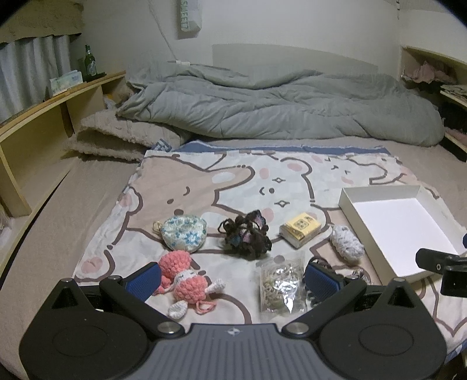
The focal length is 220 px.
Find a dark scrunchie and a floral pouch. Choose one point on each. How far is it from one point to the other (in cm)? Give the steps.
Dark scrunchie: at (247, 235), depth ≈ 39.0 cm
Floral pouch: at (184, 235), depth ≈ 41.3 cm
Offset across the image ≈ 12.0 cm
Depth offset = 41.3 - 39.0 = 2.3 cm
Total distance = sqrt(offset across the image^2 + depth offset^2) = sqrt(12.0^2 + 2.3^2) = 12.2 cm
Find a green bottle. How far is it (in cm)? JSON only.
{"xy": [89, 64], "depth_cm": 86.9}
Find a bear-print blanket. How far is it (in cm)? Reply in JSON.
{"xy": [233, 181], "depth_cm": 59.1}
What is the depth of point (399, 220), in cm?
44.2
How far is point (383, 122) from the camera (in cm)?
83.1
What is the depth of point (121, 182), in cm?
63.1
